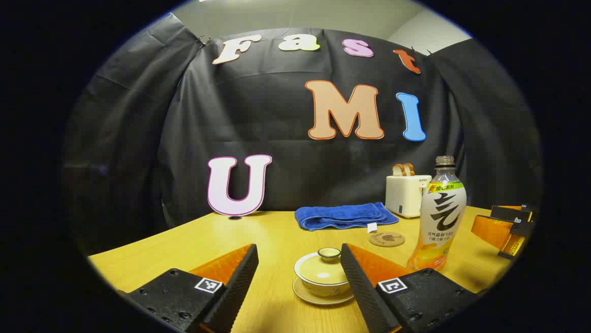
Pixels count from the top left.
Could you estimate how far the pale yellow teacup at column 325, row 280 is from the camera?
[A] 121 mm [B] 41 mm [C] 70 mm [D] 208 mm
A

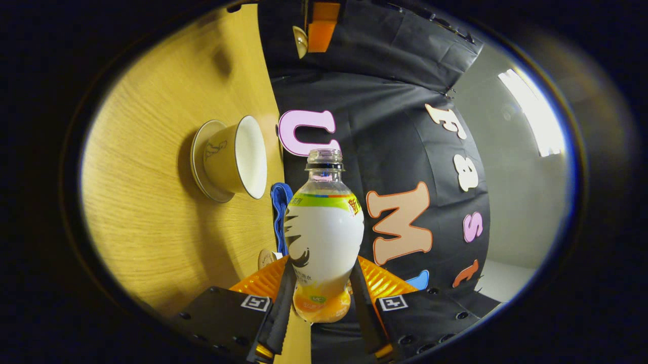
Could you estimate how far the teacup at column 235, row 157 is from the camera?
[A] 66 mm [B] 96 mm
B

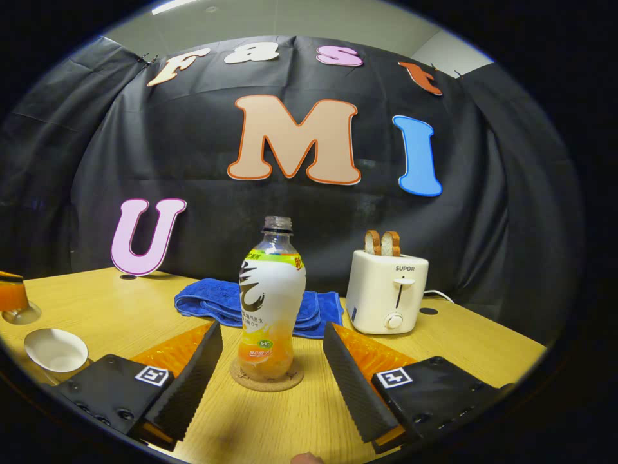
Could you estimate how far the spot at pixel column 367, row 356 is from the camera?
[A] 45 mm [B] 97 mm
B

